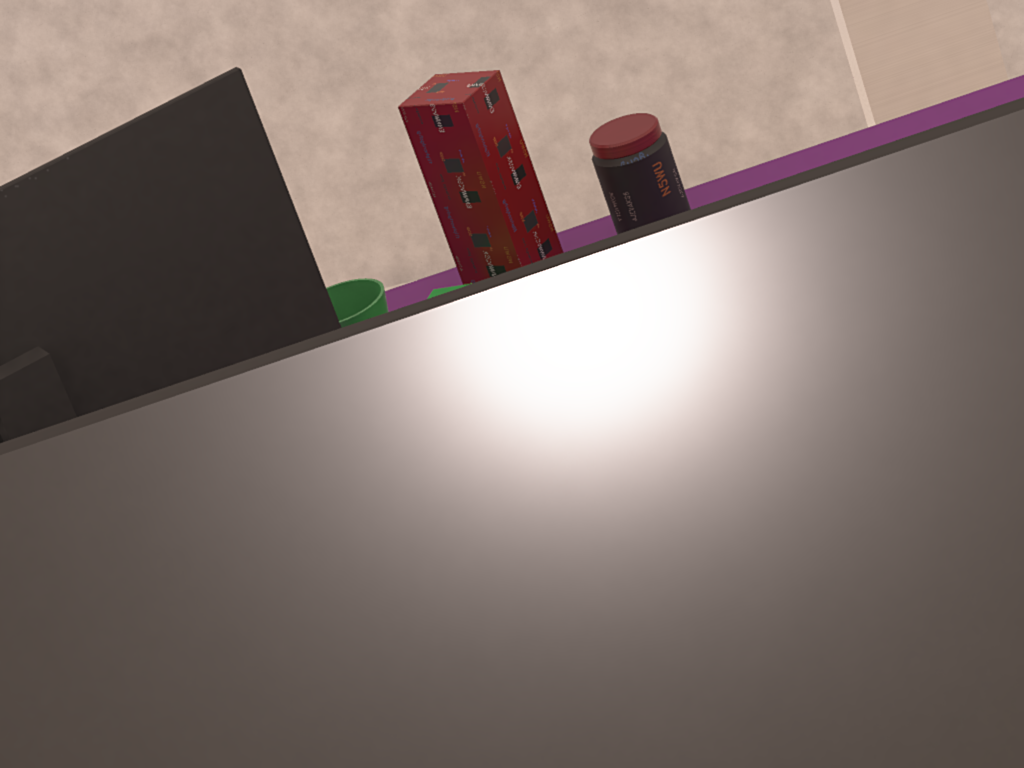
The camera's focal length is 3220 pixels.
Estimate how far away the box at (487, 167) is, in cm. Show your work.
True span ≈ 9.8 cm
Endpoints: (427, 188), (528, 153)
Apparent span = √((528 − 427)² + (188 − 153)²) = 107 px
Depth = focal length × true span / apparent span = 3220 × 9.8 / 107 = 294.9 cm
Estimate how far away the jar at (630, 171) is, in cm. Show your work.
True span ≈ 7.1 cm
Endpoints: (599, 182), (673, 157)
Apparent span = √((673 − 599)² + (182 − 157)²) = 78 px
Depth = focal length × true span / apparent span = 3220 × 7.1 / 78 = 293.1 cm
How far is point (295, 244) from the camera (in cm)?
257.9
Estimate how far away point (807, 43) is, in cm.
513.8
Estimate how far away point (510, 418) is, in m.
2.265
